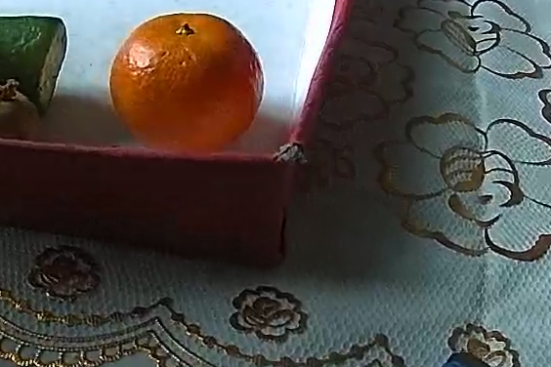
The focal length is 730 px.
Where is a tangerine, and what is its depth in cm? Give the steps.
Position in the image: (186, 83)
Edge pixels: (109, 82), (263, 82)
Apparent size = 263 - 109 = 154 px
Real size ≈ 4.4 cm
Depth = focal length · real size / apparent size = 730 · 4.4 / 154 = 20.9 cm
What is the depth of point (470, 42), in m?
0.278
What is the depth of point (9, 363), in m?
0.163
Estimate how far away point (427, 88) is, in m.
0.250
